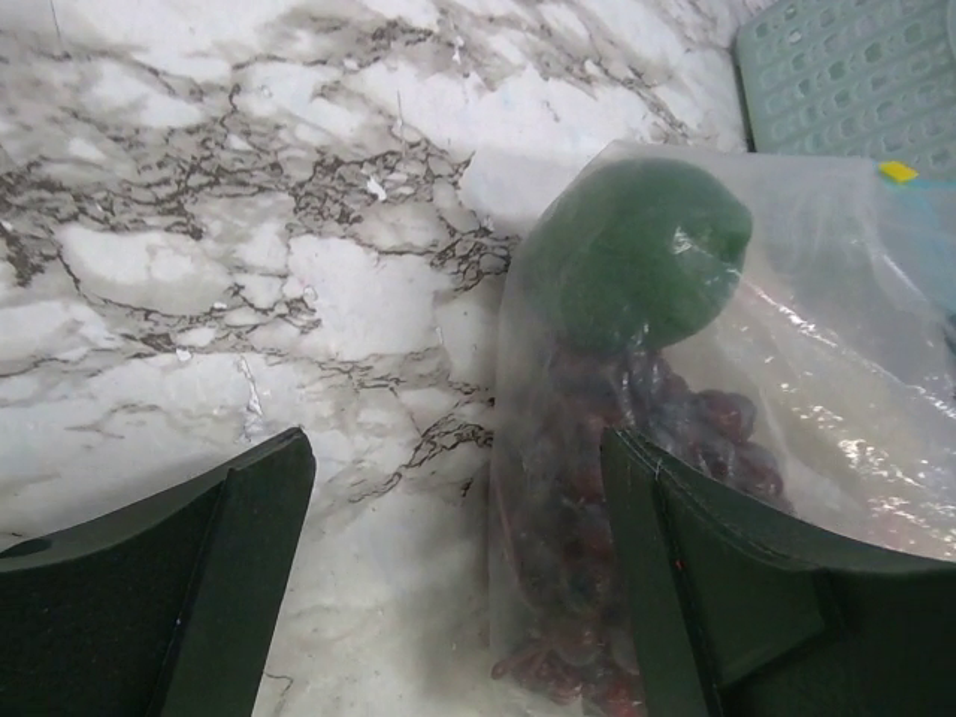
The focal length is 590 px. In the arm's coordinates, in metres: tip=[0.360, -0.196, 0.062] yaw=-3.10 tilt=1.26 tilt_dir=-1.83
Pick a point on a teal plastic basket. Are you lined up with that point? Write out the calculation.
Teal plastic basket: pixel (844, 78)
Going straight down, the gripper lands at: (351, 457)
Gap right in the image ≈ 0.332 m
Gap up in the image ≈ 0.285 m
Image right, in the arm's axes = (cos(yaw), sin(yaw)) = (cos(-3.10), sin(-3.10)) = (-0.999, -0.042)
Image up, in the arm's axes = (-sin(yaw), cos(yaw)) = (0.042, -0.999)
Move = gap right × image right + gap up × image up = 0.332 × (-0.999, -0.042) + 0.285 × (0.042, -0.999) = (-0.320, -0.299) m
New position = tip + move = (0.360, -0.196) + (-0.320, -0.299) = (0.040, -0.495) m
Distance to move = √((-0.320)² + (-0.299)²) = 0.438 m
Lined up (within 0.02 m)? 0.438 ≥ 0.02, so no
